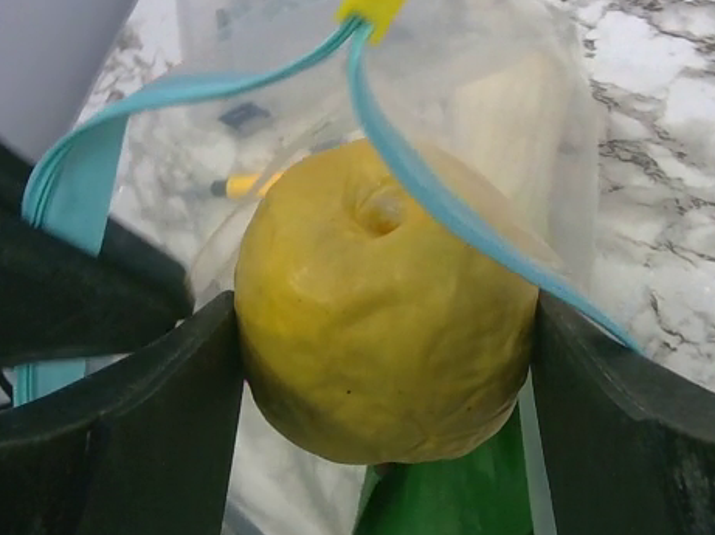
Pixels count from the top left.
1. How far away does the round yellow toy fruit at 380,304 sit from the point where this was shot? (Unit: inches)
4.3
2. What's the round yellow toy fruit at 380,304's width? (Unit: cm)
6.7
